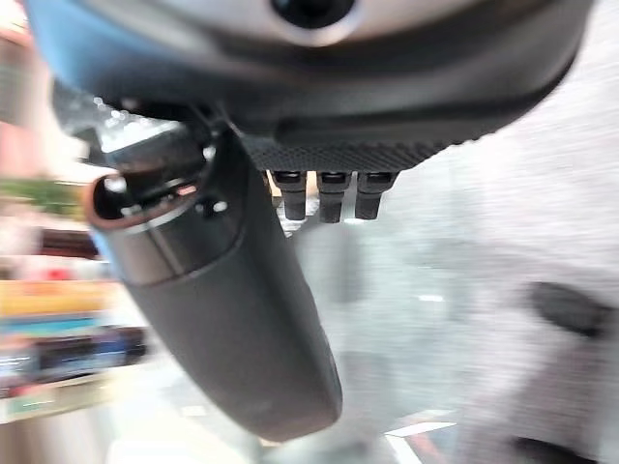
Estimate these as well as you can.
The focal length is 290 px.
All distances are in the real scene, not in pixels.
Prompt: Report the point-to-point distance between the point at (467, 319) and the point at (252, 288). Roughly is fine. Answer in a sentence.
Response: Taking depth into account, the point at (467, 319) and the point at (252, 288) are 647 millimeters apart.

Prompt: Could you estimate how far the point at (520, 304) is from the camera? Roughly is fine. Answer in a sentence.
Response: Seen from the camera, the point at (520, 304) lies at a depth of 548 millimeters.

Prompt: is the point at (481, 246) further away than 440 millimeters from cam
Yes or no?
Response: yes

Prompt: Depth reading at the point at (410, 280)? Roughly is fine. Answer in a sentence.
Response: Measured from the camera, the point at (410, 280) is 663 millimeters away.

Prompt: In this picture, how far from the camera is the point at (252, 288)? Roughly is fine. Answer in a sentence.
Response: The point at (252, 288) has a depth from the camera of 67 millimeters.

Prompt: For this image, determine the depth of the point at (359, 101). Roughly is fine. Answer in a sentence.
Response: The camera's distance to the point at (359, 101) comes out to 50 millimeters.

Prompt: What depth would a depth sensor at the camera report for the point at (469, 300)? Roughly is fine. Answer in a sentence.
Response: Looking through the camera, the point at (469, 300) is about 599 millimeters away.

